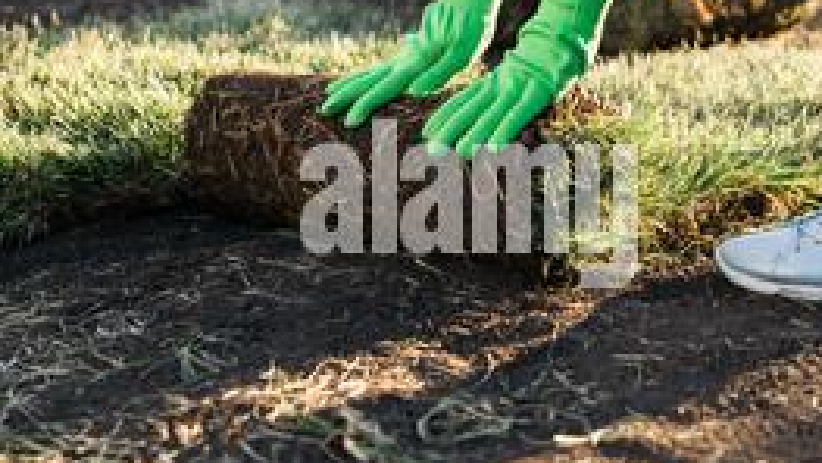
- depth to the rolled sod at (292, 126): 2.07 m
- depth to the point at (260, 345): 1.87 m
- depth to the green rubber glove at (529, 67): 1.95 m
